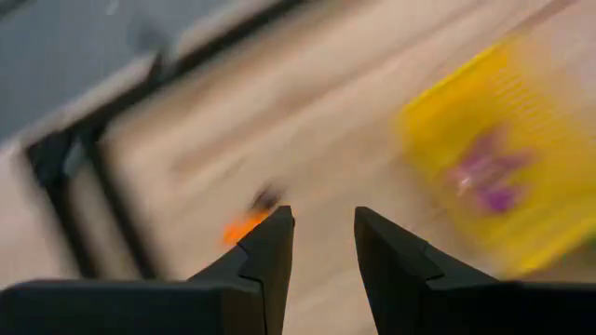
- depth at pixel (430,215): 265 mm.
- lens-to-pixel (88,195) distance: 277 mm.
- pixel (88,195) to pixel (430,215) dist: 312 mm.
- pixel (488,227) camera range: 257 mm.
